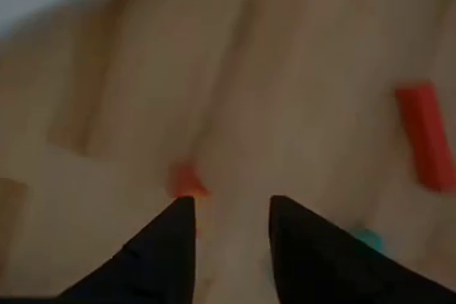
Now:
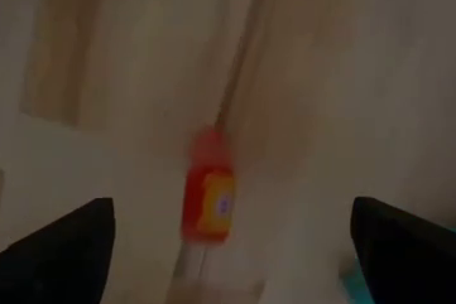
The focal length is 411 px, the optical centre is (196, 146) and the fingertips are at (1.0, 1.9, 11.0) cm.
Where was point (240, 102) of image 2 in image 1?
[207, 144]
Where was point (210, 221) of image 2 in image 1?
[197, 226]
